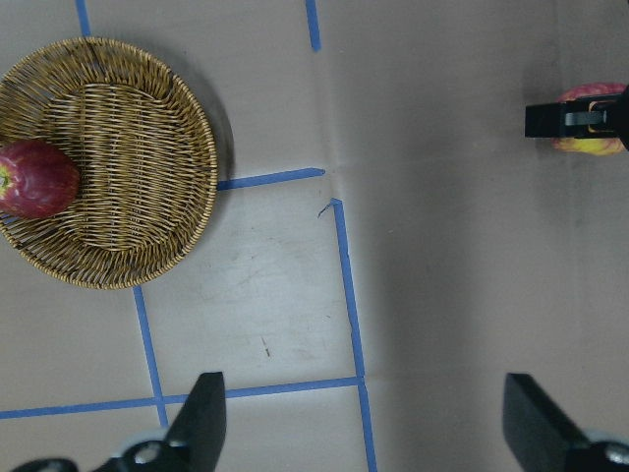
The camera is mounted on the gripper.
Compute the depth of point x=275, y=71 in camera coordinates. 46.8cm.
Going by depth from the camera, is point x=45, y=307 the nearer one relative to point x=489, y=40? No.
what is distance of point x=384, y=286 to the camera 50.1cm.
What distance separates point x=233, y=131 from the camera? 48.3cm.
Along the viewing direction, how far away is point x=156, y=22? 46.7cm.
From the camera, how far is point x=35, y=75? 46.8cm.
